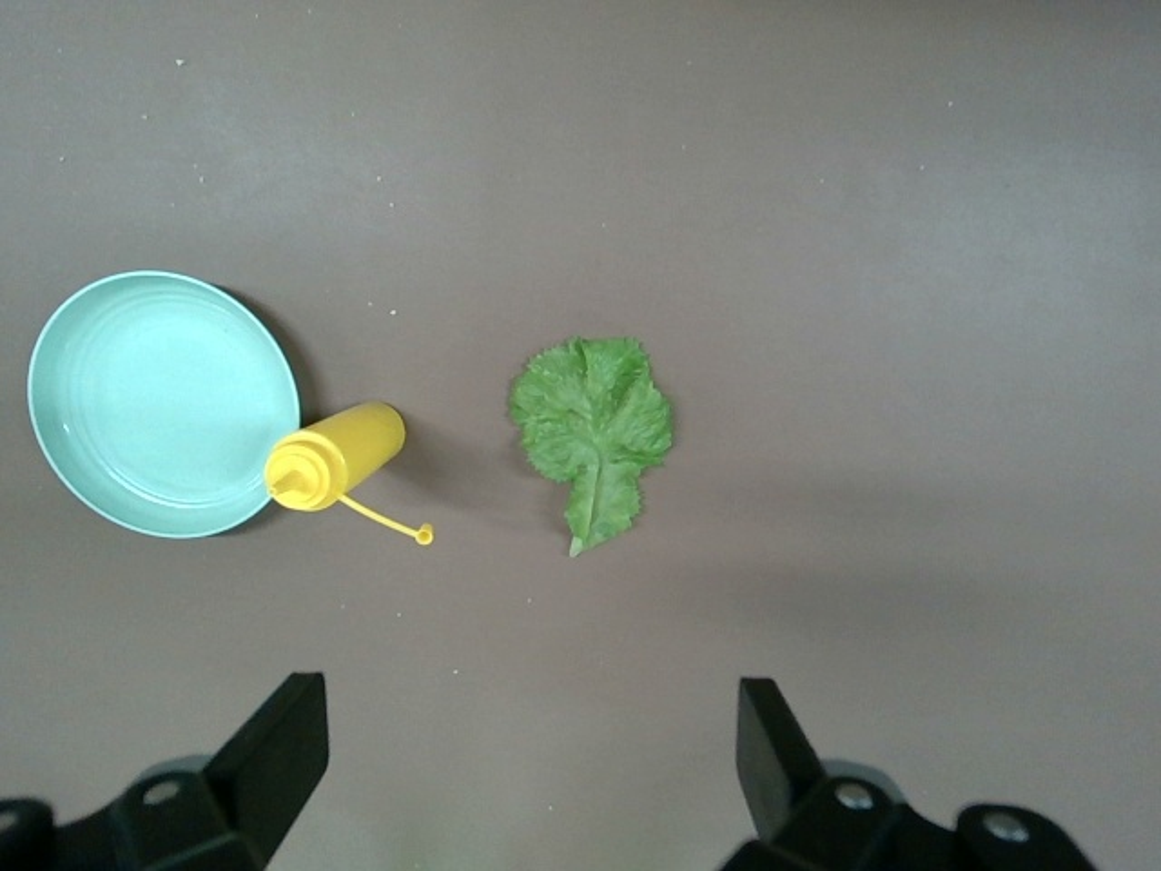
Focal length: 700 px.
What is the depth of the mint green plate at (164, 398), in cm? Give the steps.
Actual size ≈ 19.6 cm
Edges: (111, 520), (208, 285)
Apparent size = √((208 − 111)² + (520 − 285)²) = 254 px
Depth = focal length × actual size ÷ apparent size = 700 × 19.6 ÷ 254 = 54.0 cm
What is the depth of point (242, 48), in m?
0.486
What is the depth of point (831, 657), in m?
0.574
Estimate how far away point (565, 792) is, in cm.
60.0
